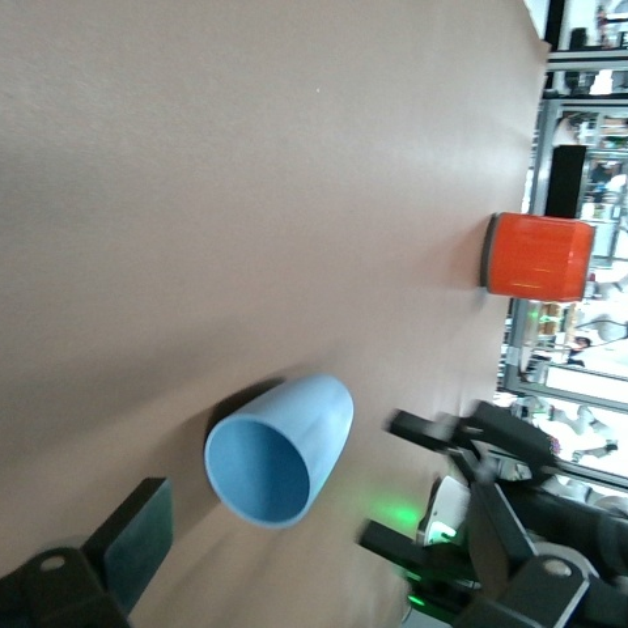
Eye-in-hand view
the light-blue cup side relative to gripper (left/right) ... Left
the light-blue cup offset from the jaw tips along pointing direction ... 20.0 cm
